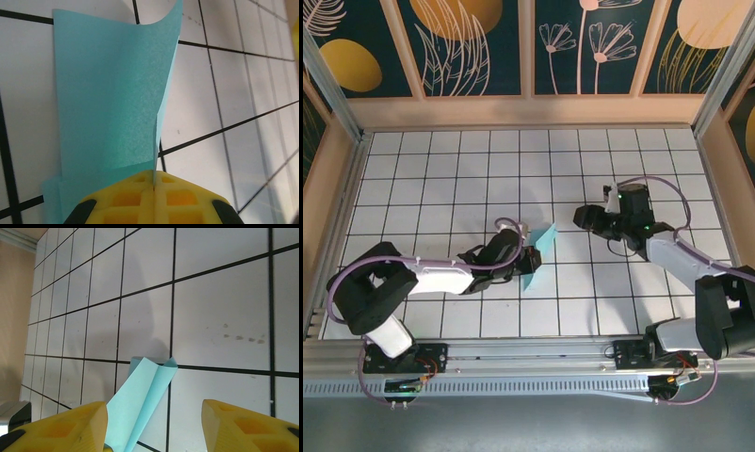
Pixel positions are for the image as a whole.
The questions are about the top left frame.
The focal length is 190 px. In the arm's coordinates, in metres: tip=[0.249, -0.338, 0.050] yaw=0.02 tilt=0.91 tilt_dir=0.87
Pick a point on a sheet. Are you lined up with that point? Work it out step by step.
Sheet: at (112, 102)
Spot straight below the gripper: (111, 171)
Offset right in the image ≈ -0.002 m
Offset up in the image ≈ 0.047 m
Image right, in the arm's axes = (cos(yaw), sin(yaw)) = (cos(0.02), sin(0.02)) = (1.000, 0.020)
Image up, in the arm's axes = (-sin(yaw), cos(yaw)) = (-0.020, 1.000)
Move = offset right × image right + offset up × image up = -0.002 × (1.000, 0.020) + 0.047 × (-0.020, 1.000) = (-0.003, 0.047) m
Target = tip + move = (0.249, -0.338) + (-0.003, 0.047) = (0.246, -0.291) m
Length of the move = √((-0.003)² + 0.047²) = 0.047 m
Lined up (within 0.02 m)? 0.047 ≥ 0.02, so no
